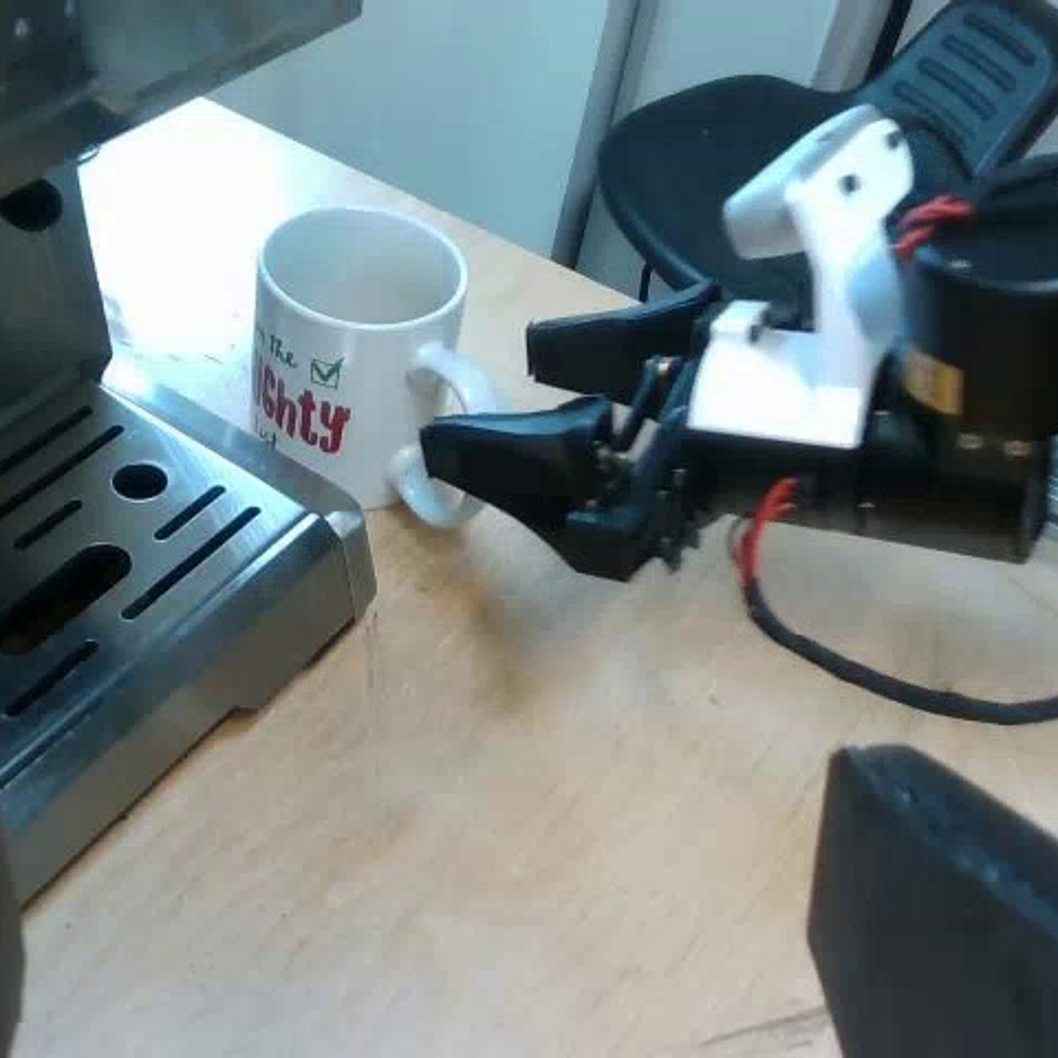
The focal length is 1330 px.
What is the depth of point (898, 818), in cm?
10.2
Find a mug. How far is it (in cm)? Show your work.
Location: (360, 287)
Edges: (368, 509), (384, 209)
Size in the image = √((384 - 368)² + (509 - 209)²) = 300 px
Physical size ≈ 11.8 cm
Depth = focal length · physical size / size in the image = 1330 · 11.8 / 300 = 52.3 cm
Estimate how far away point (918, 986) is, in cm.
10.1
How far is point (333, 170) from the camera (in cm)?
72.9
